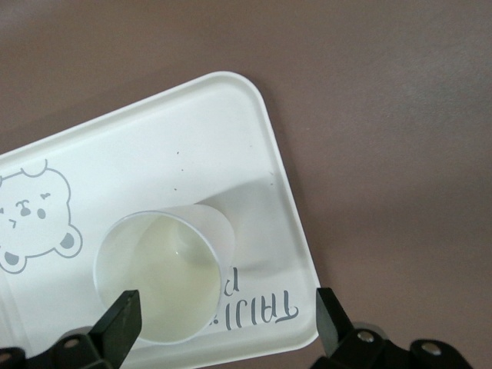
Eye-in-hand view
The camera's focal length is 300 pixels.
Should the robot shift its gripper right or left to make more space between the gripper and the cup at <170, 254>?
right
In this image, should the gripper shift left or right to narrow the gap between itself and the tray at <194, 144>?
left
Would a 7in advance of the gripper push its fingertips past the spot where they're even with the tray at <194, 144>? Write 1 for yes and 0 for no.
1
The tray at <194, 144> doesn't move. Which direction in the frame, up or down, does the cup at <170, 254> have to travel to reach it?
up
